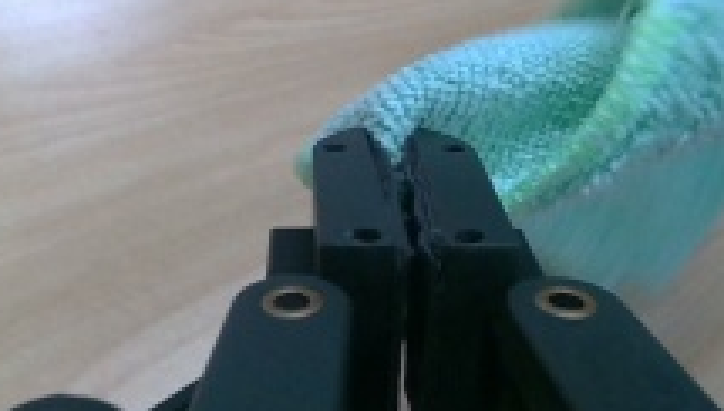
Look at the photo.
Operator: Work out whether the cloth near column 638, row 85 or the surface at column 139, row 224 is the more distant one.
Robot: The surface at column 139, row 224.
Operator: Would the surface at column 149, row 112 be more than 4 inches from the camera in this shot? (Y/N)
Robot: Y.
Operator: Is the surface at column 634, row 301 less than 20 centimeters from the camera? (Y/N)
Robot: N.
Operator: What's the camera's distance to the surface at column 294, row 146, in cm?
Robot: 26.2 centimeters.
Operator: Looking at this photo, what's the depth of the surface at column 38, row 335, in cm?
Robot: 20.2 centimeters.
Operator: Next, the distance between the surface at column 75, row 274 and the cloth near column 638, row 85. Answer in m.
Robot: 0.165 meters.
